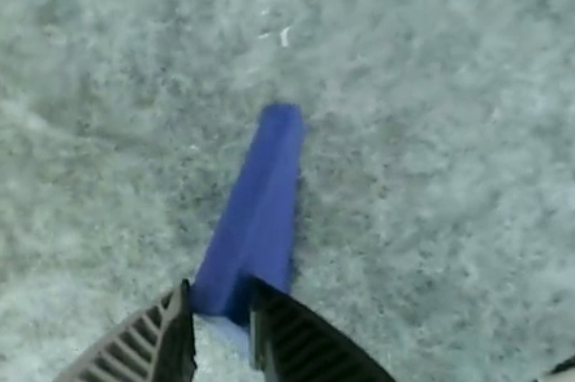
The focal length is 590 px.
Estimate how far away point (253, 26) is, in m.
0.116
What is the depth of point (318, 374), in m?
0.097
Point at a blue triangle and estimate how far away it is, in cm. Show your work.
Pixel: (253, 242)
Opposite edges: (227, 319), (303, 129)
Size in the image = √((303 - 227)² + (319 - 129)²) = 205 px
True size ≈ 4.3 cm
Distance = focal length · true size / size in the image = 590 · 4.3 / 205 = 12.4 cm
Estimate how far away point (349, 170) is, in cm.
12.8
